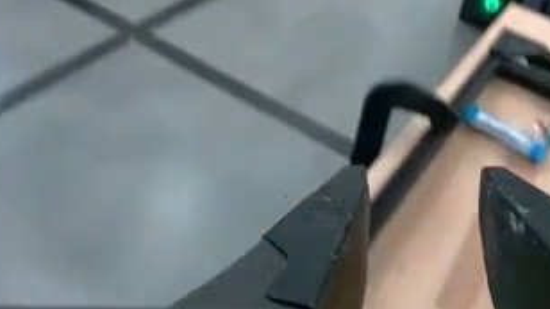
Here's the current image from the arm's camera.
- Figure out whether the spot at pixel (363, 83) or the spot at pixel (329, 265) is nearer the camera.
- the spot at pixel (329, 265)
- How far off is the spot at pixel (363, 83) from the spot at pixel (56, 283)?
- 1.14 m
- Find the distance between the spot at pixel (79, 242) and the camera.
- 1.58 m
